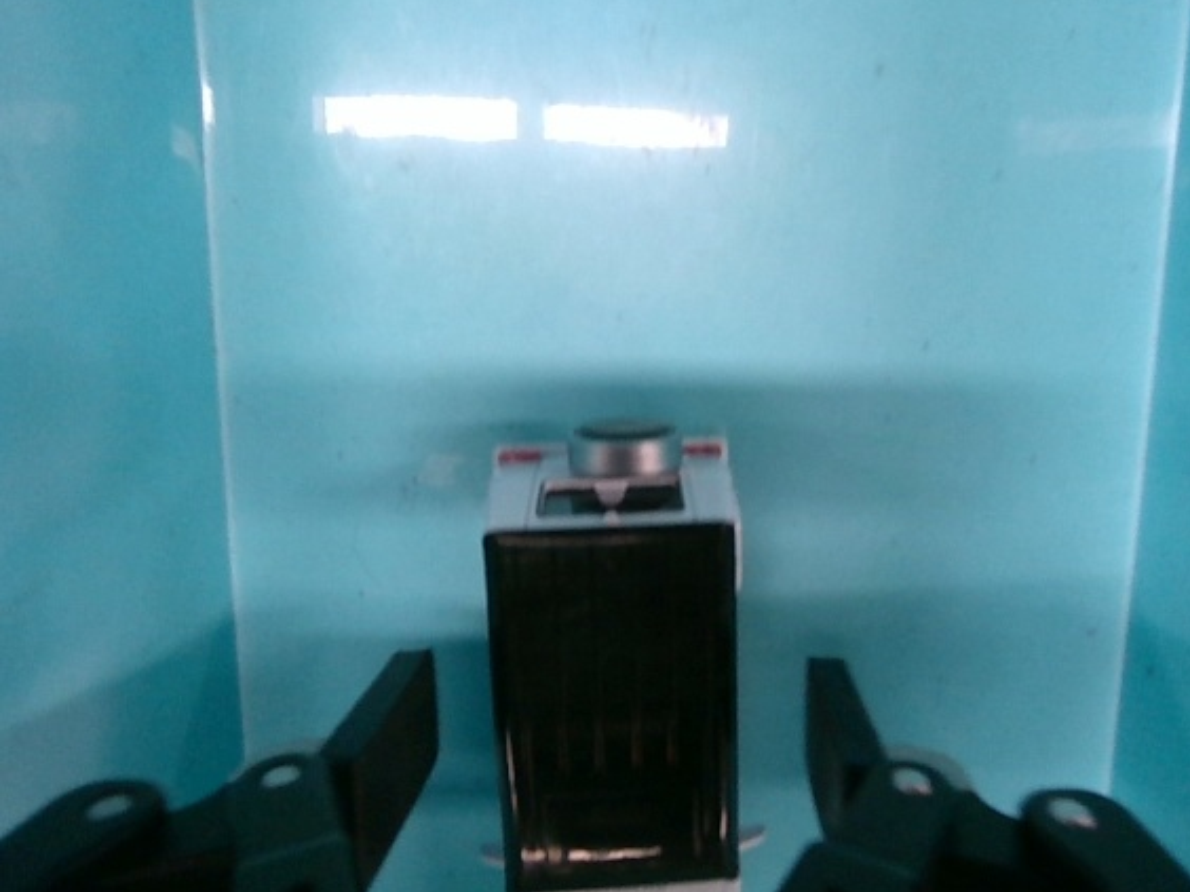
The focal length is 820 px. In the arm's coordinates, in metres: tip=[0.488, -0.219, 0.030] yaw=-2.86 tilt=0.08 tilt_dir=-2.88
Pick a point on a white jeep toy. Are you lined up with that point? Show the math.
White jeep toy: at (617, 699)
Where the gripper would land: (626, 692)
Offset right in the image: about -0.003 m
Offset up in the image: about 0.009 m
Image right, in the arm's axes = (cos(yaw), sin(yaw)) = (cos(-2.86), sin(-2.86)) = (-0.961, -0.278)
Image up, in the arm's axes = (-sin(yaw), cos(yaw)) = (0.278, -0.961)
Move = offset right * image right + offset up * image up = -0.003 * (-0.961, -0.278) + 0.009 * (0.278, -0.961) = (0.005, -0.008) m
New position = tip + move = (0.488, -0.219) + (0.005, -0.008) = (0.493, -0.227) m
Distance to move = sqrt(0.005^2 + (-0.008)^2) = 0.009 m
Lined up (within 0.02 m)? 0.009 < 0.02, so yes
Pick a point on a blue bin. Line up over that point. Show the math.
Blue bin: at (676, 245)
Where the gripper would land: (626, 692)
Offset right in the image: about 0.013 m
Offset up in the image: about 0.091 m
Image right, in the arm's axes = (cos(yaw), sin(yaw)) = (cos(-2.86), sin(-2.86)) = (-0.961, -0.278)
Image up, in the arm's axes = (-sin(yaw), cos(yaw)) = (0.278, -0.961)
Move = offset right * image right + offset up * image up = 0.013 * (-0.961, -0.278) + 0.091 * (0.278, -0.961) = (0.013, -0.091) m
New position = tip + move = (0.488, -0.219) + (0.013, -0.091) = (0.501, -0.310) m
Distance to move = sqrt(0.013^2 + (-0.091)^2) = 0.092 m
Lined up already (within 0.02 m)? 0.092 >= 0.02, so no
